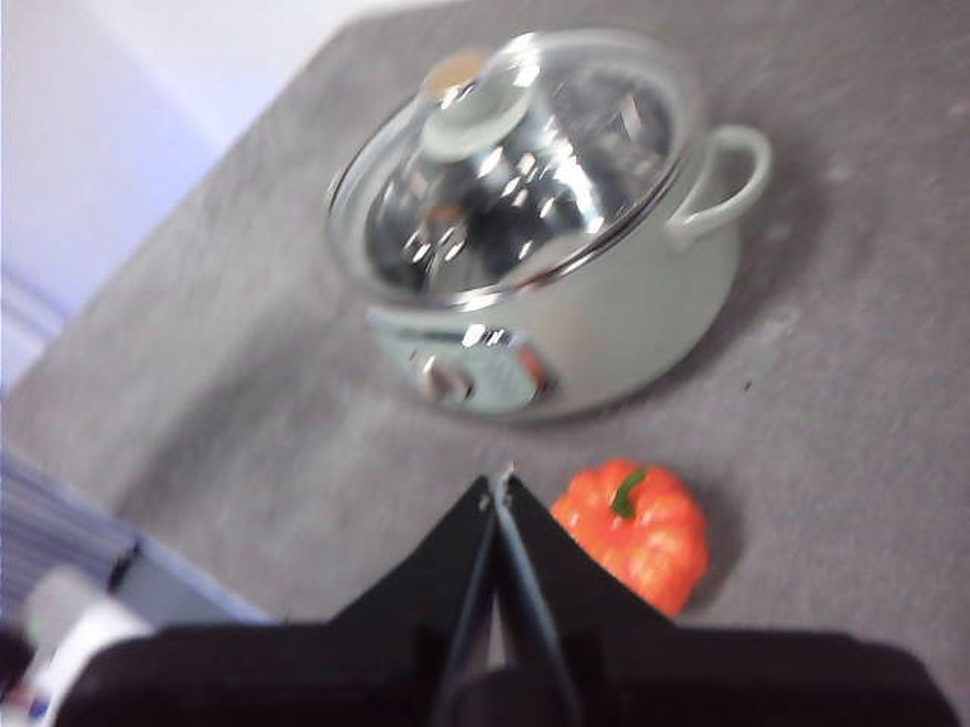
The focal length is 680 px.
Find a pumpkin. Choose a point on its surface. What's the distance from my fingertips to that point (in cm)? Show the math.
Where the fingertips would meet: pixel (496, 493), depth ~ 13.4 cm
Pumpkin: pixel (638, 527), depth ~ 33.3 cm
Ahead = object depth - fingertip depth = 33.3 - 13.4 = 19.9 cm
Right of the fingertips ~ 6.9 cm
Down from the fingertips ~ 5.6 cm
Total distance = sqrt(ahead**2 + right**2 + down**2) = sqrt(19.9**2 + 6.9**2 + 5.6**2) = 21.8 cm
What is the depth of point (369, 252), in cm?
44.4
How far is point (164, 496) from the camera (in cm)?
56.4
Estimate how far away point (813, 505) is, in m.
0.358
